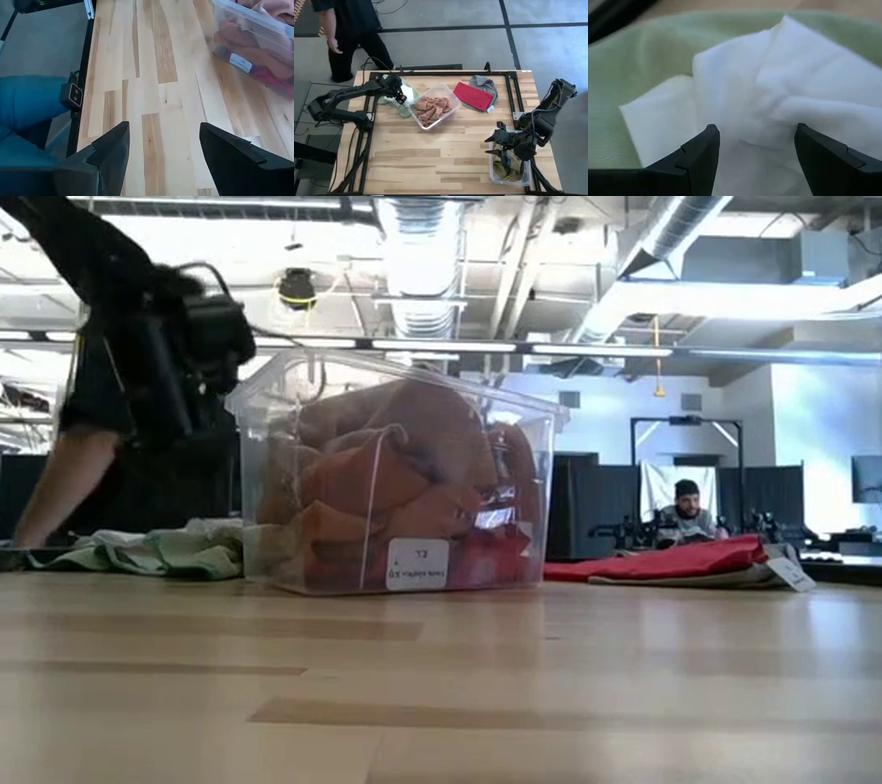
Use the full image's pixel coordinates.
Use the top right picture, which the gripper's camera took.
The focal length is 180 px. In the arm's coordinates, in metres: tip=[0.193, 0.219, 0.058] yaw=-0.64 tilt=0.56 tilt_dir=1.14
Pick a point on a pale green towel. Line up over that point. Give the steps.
Pale green towel: pixel (610, 95)
Going straight down, the gripper lands at: (757, 134)
Offset right in the image ~ -0.135 m
Offset up in the image ~ 0.037 m
Image right, in the arm's axes = (cos(yaw), sin(yaw)) = (cos(-0.64), sin(-0.64)) = (0.802, -0.597)
Image up, in the arm's axes = (-sin(yaw), cos(yaw)) = (0.597, 0.802)
Move = offset right * image right + offset up * image up = -0.135 * (0.802, -0.597) + 0.037 * (0.597, 0.802) = (-0.086, 0.110) m
Target = tip + move = (0.193, 0.219) + (-0.086, 0.110) = (0.107, 0.329) m
Length of the move = sqrt((-0.086)**2 + 0.110**2) = 0.140 m
Lined up before moving (within 0.02 m)? 0.140 >= 0.02, so no
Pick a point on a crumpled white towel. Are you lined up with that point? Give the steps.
Crumpled white towel: pixel (783, 95)
Going straight down, the gripper lands at: (757, 134)
Offset right in the image ~ 0.017 m
Offset up in the image ~ 0.024 m
Image right, in the arm's axes = (cos(yaw), sin(yaw)) = (cos(-0.64), sin(-0.64)) = (0.802, -0.597)
Image up, in the arm's axes = (-sin(yaw), cos(yaw)) = (0.597, 0.802)
Move = offset right * image right + offset up * image up = 0.017 * (0.802, -0.597) + 0.024 * (0.597, 0.802) = (0.028, 0.009) m
Target = tip + move = (0.193, 0.219) + (0.028, 0.009) = (0.221, 0.228) m
Length of the move = sqrt(0.028**2 + 0.009**2) = 0.029 m
Lined up (within 0.02 m)? 0.029 >= 0.02, so no
